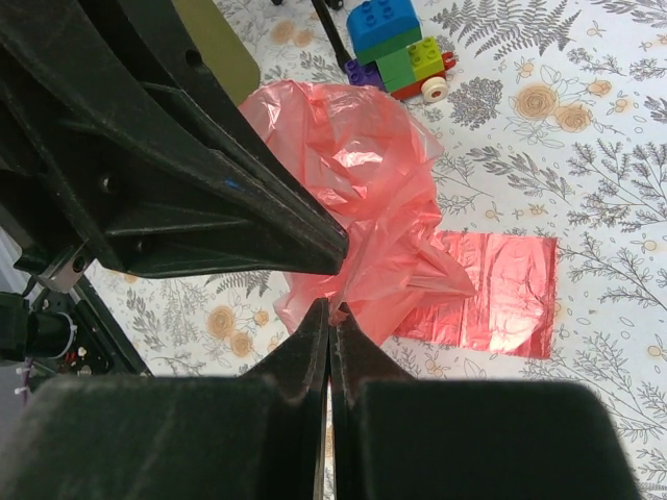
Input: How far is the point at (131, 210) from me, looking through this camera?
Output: 135 millimetres
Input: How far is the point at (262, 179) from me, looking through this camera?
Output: 132 millimetres
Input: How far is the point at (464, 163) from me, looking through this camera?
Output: 431 millimetres
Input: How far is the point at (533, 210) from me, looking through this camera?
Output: 393 millimetres
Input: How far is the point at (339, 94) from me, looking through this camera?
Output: 158 millimetres
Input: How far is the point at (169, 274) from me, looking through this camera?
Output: 150 millimetres
